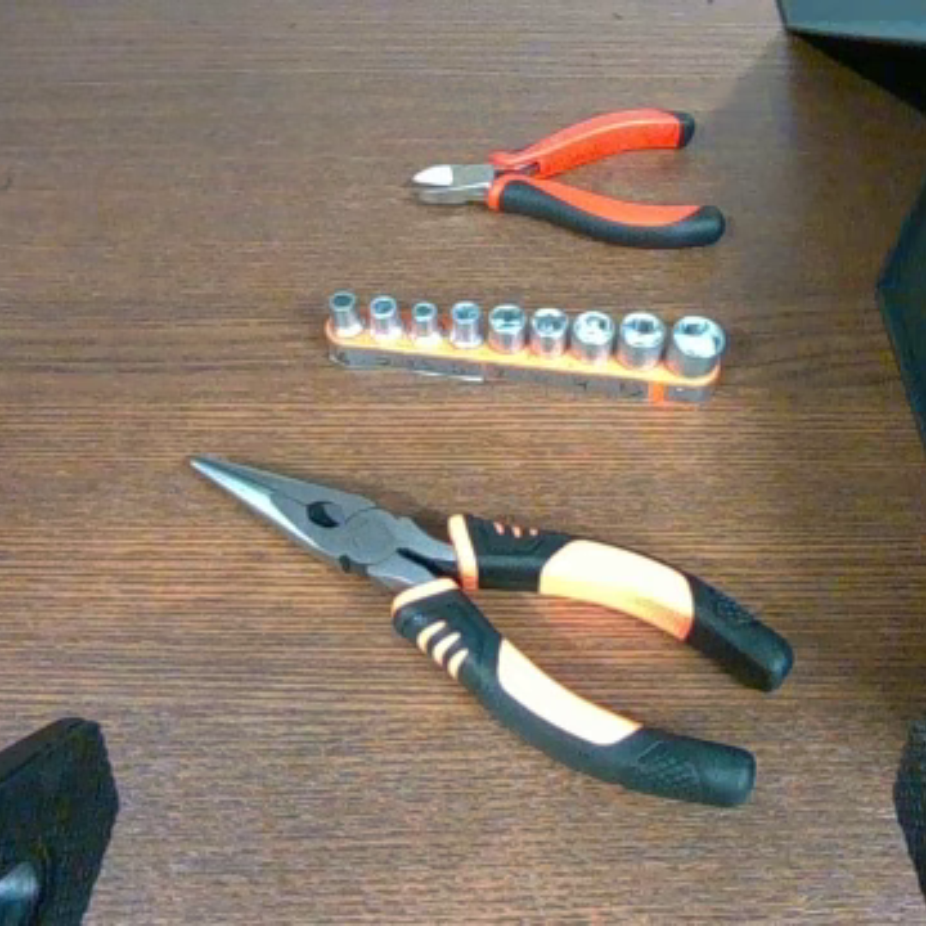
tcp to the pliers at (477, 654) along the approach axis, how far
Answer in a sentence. The along-axis distance from the fingertips to the pliers at (477, 654) works out to 0.085m.
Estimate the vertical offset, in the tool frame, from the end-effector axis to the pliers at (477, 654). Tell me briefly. Move 0.053m down.
